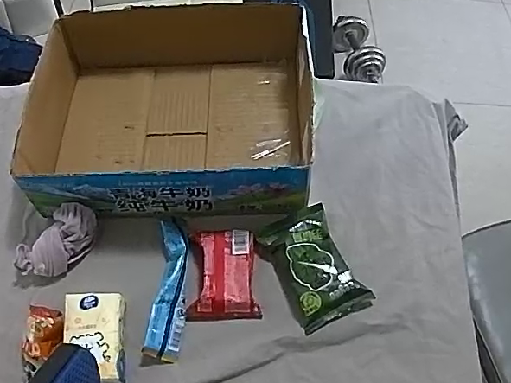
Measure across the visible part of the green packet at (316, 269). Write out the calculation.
Actual size ≈ 12.0 cm
Endpoints: (289, 217), (341, 316)
Size in pixels = √((341 - 289)² + (316 - 217)²) = 112 px
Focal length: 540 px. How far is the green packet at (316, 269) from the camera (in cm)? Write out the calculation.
Depth = focal length × actual size / size in pixels = 540 × 12.0 / 112 = 57.9 cm
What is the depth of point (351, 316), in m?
0.553
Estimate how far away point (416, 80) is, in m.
1.705
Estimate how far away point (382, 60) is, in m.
1.612
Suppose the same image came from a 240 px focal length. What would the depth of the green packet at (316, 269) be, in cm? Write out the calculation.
Depth = focal length × actual size / size in pixels = 240 × 12.0 / 112 = 25.7 cm
